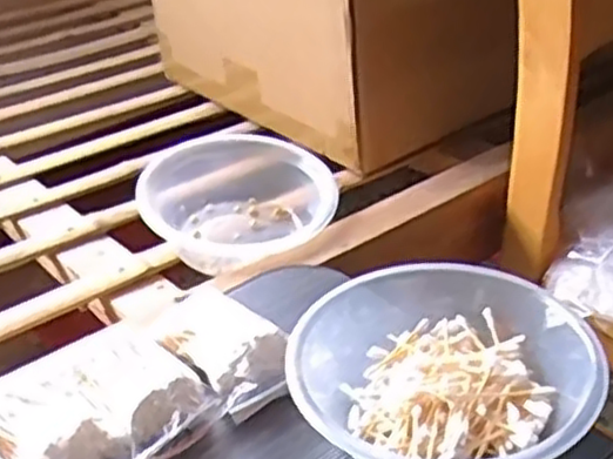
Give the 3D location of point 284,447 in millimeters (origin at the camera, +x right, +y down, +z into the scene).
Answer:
(-13, 128, 483)

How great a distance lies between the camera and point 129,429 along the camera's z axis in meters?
0.47

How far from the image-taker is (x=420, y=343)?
508 millimetres

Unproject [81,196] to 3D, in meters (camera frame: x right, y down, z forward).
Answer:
(-0.221, -0.032, 0.833)

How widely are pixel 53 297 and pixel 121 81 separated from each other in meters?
0.46

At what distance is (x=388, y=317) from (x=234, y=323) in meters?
0.10

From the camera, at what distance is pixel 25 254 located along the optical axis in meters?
0.76

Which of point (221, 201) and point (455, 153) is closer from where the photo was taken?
point (221, 201)

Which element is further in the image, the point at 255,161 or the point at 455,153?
the point at 455,153

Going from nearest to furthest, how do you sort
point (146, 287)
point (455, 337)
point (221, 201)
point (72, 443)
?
1. point (72, 443)
2. point (455, 337)
3. point (146, 287)
4. point (221, 201)

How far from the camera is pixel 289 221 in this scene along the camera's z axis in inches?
29.96

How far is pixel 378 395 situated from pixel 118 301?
0.29 meters

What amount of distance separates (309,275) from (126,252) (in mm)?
219

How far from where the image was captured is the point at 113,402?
476 millimetres

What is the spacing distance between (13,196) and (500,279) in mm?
532

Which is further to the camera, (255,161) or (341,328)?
(255,161)

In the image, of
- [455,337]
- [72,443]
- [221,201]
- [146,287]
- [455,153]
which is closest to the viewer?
[72,443]

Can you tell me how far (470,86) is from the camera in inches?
38.96

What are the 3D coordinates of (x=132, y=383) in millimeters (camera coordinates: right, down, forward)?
(-102, 90, 489)

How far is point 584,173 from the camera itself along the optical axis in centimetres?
83.8

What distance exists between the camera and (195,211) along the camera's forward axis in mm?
796

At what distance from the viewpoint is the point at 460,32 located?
0.93 metres

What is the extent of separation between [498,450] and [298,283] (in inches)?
8.21
